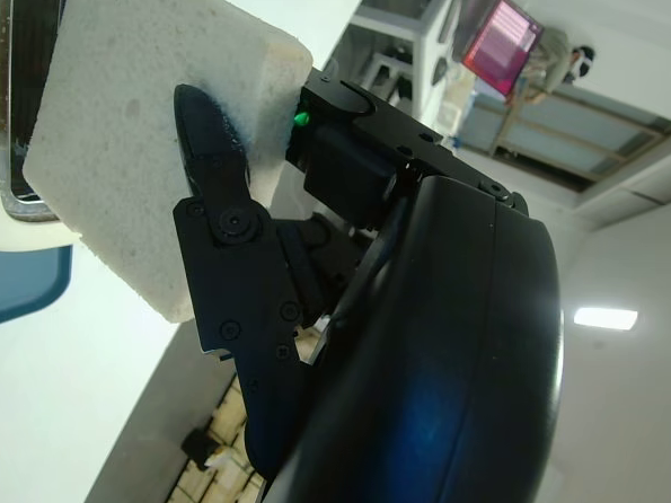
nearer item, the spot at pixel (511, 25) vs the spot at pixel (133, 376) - the spot at pixel (133, 376)
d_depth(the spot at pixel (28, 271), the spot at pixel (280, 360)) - 266 mm
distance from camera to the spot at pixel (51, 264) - 355 mm
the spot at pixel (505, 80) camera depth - 1549 mm
